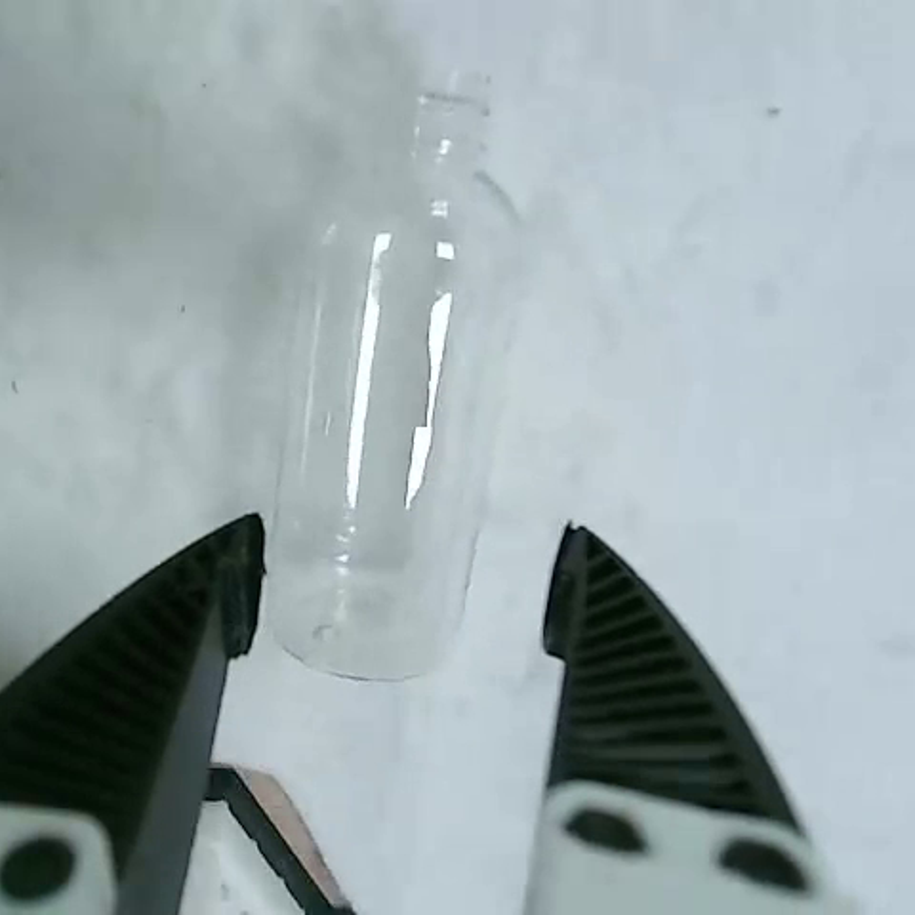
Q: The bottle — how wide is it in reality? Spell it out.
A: Two inches
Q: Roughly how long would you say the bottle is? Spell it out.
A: Five inches
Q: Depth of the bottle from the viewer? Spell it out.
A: Seven inches
